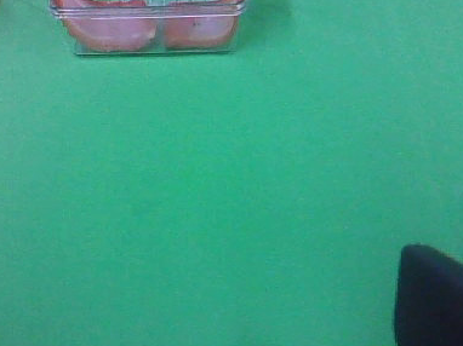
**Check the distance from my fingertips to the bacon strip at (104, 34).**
Roughly 319 mm.

